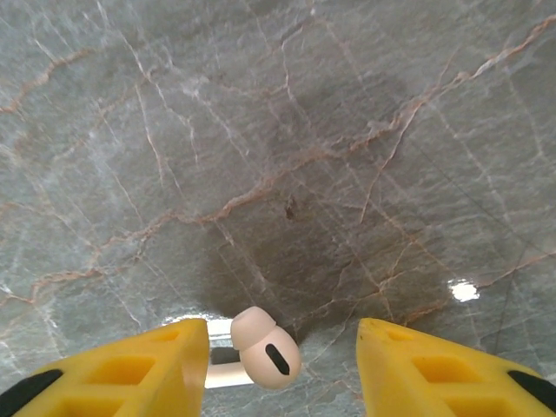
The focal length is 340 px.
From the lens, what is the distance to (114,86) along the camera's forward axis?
0.091 metres

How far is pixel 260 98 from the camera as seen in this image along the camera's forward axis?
86 millimetres

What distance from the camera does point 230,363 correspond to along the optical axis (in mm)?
104

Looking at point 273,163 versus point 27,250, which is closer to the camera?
point 273,163

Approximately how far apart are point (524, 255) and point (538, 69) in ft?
0.142

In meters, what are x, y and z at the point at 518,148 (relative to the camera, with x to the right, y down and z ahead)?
(0.055, -0.013, 0.078)

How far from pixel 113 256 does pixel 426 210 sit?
0.091m

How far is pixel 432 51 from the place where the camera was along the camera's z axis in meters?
0.077

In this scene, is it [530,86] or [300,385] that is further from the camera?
[300,385]

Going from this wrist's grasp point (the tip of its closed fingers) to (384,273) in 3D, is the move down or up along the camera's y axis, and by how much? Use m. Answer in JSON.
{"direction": "up", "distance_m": 0.017}

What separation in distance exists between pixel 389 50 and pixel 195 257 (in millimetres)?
75

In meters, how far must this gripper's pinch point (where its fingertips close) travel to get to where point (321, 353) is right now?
0.015

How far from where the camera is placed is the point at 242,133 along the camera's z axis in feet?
0.290

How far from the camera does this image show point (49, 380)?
0.199 ft

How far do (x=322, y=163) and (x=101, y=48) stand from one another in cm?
6.6

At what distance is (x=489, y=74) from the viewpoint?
0.076m

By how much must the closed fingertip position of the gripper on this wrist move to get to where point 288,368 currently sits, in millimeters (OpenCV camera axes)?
(2, 8, -4)

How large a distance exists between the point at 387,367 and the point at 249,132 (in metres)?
0.063

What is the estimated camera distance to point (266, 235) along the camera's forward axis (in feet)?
0.307

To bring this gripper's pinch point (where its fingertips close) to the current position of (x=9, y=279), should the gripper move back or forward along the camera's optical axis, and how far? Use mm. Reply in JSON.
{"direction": "forward", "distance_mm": 20}

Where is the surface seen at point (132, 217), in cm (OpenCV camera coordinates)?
(-4.4, 0.4, 9.9)

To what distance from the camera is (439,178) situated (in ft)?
0.271

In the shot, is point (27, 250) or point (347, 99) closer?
point (347, 99)

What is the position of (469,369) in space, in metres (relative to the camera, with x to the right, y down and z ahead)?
(0.037, 0.032, 0.066)
